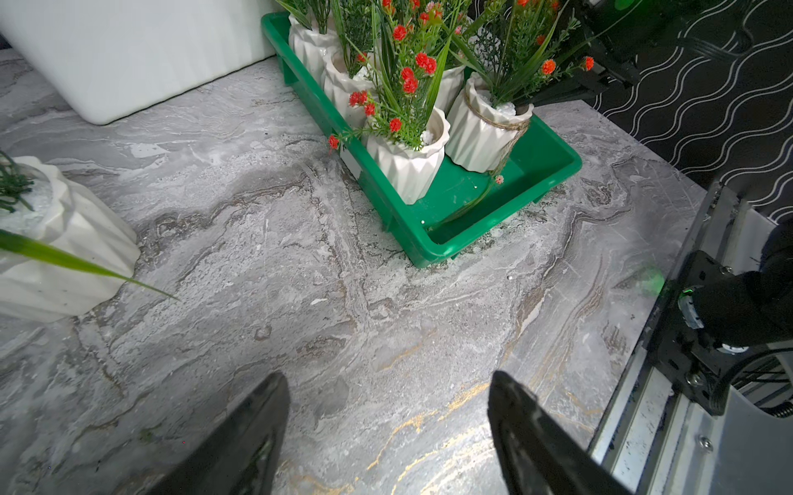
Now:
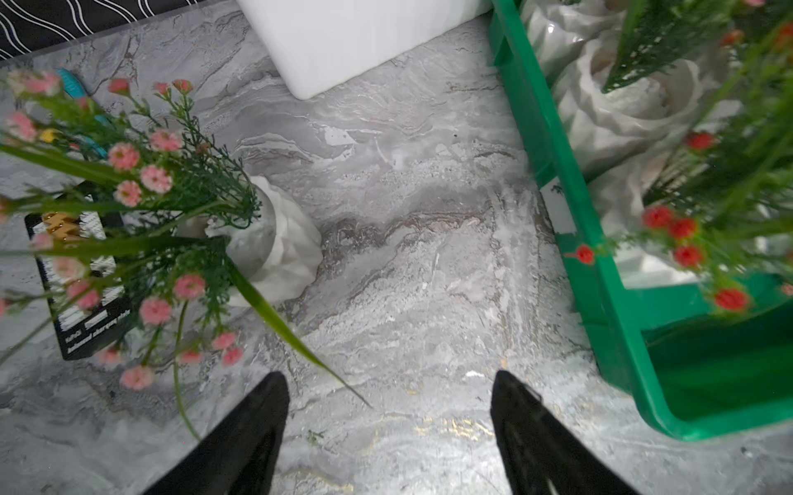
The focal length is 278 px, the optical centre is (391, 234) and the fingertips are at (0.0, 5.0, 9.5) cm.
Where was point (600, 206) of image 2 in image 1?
[364, 140]
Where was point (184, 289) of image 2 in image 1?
out of view
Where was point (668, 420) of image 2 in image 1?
[433, 247]
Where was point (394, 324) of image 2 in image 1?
[233, 287]
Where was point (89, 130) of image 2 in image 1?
out of view
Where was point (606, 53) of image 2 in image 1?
[340, 53]
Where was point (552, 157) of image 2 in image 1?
[327, 120]
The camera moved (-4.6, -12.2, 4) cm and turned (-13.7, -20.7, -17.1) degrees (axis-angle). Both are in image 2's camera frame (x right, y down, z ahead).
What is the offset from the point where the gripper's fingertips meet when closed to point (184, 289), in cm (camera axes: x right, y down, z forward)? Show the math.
Match in image 1: out of view, so can't triangulate
Depth by eye ~ 11.2 cm
Right of the camera = (x - centre x) * depth / focal length = (184 - 391) * 11.2 / 278 = -8.3 cm
Down from the camera = (y - centre y) * depth / focal length = (289 - 234) * 11.2 / 278 = 2.2 cm
Offset = (right, down, depth) - fingertips = (-8.3, 2.2, 11.2) - (0.0, 5.0, 9.5) = (-8.3, -2.8, 1.7) cm
Would closing now pinch that exact spot? no
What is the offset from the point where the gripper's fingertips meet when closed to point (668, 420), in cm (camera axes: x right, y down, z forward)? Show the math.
Match in image 1: (433, 247)
Lens distortion: small
Without the rotation = (433, 247) rotated by (13.7, 20.7, 17.1) degrees = (551, 208)
Shift in y = 208 - 420 = -212 px
Pixels from centre = 208 - 234 = -26 px
Depth = (focal length * move down - pixels from centre * move ahead) / shift = (278 * (-12.2) - (-26) * 4) / (-212) = (-3391.6 - (-104)) / (-212) = -3287.6 / (-212) = 15.5 cm
Right of the camera ~ 15.5 cm
Down from the camera ~ 9.7 cm
Offset = (right, down, depth) - fingertips = (15.5, 9.7, 15.5) - (0.0, 5.0, 9.5) = (15.5, 4.7, 6.0) cm
Would closing now pinch that exact spot? no
